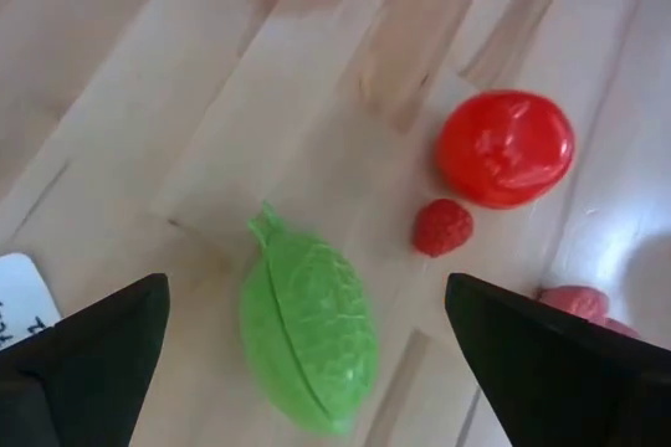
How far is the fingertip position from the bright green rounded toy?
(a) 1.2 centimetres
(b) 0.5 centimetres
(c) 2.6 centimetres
c
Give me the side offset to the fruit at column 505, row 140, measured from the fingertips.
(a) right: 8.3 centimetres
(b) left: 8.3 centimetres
a
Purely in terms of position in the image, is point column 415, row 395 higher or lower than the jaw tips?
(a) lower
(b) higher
a
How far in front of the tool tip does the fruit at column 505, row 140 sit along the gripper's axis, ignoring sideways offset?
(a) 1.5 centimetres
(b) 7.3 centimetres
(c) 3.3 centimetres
b
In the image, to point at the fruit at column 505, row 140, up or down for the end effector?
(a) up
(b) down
a
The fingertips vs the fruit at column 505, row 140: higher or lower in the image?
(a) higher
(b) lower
b
